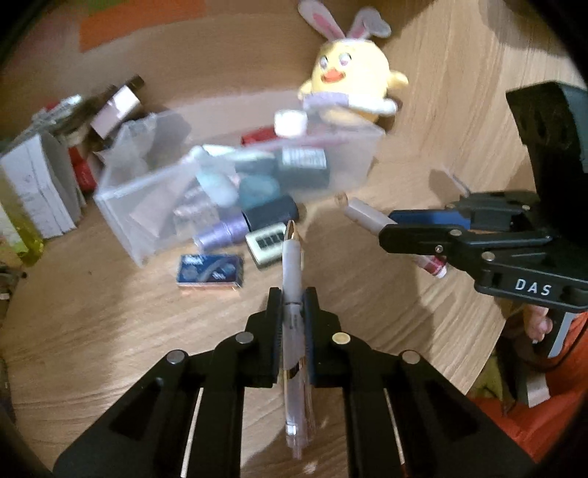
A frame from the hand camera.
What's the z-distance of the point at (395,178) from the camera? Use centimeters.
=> Around 27.9 centimeters.
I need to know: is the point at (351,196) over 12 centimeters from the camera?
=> Yes.
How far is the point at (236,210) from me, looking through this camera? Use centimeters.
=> Around 18.7 centimeters.
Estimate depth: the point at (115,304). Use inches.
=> Around 5.4 inches.
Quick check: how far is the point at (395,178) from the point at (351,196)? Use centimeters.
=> Around 9.1 centimeters.
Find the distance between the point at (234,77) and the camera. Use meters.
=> Around 0.314 meters.
